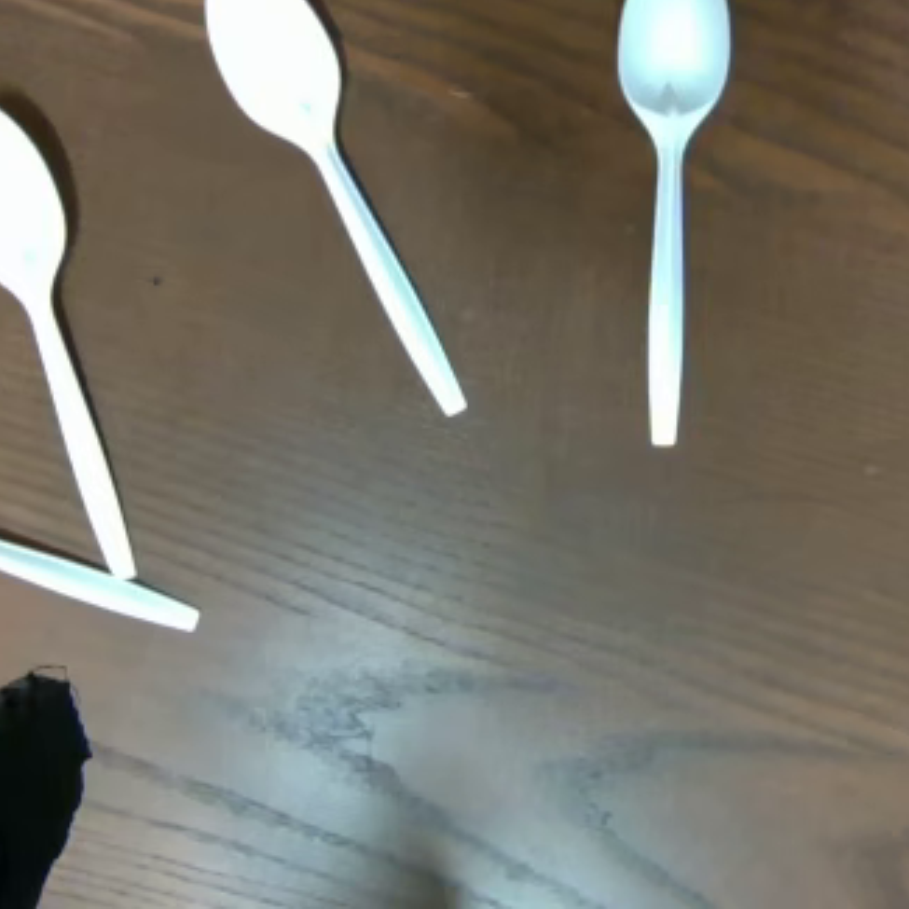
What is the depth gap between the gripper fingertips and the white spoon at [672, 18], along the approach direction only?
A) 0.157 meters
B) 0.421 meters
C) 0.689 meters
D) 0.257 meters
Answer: D) 0.257 meters
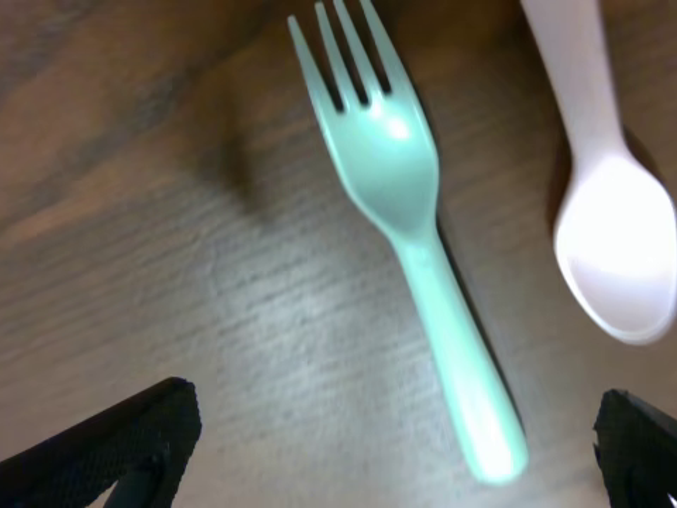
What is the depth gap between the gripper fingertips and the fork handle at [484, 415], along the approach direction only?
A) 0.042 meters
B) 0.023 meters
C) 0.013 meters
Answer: A) 0.042 meters
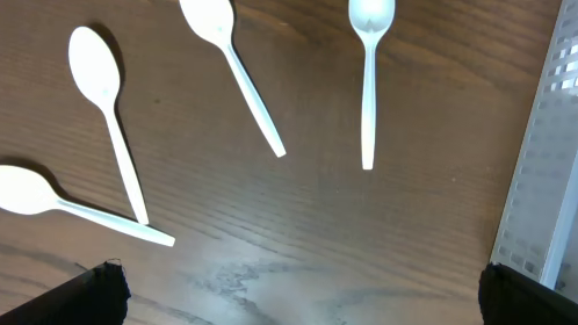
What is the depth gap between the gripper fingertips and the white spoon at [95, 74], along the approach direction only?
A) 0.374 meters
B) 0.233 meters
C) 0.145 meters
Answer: B) 0.233 meters
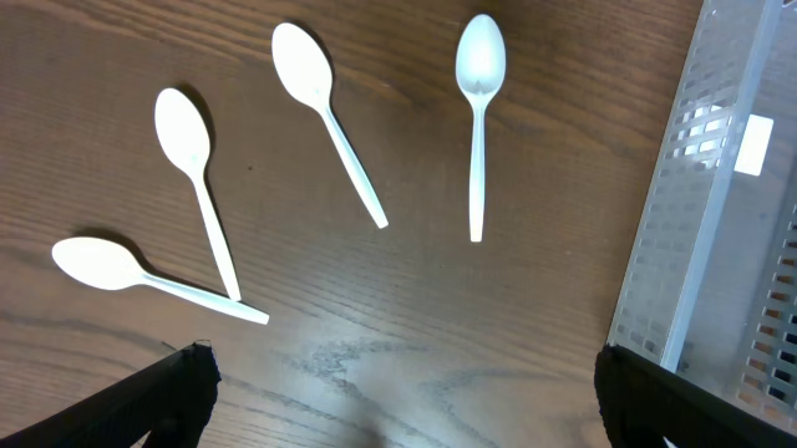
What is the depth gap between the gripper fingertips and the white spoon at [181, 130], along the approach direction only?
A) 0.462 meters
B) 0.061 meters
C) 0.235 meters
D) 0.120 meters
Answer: C) 0.235 meters
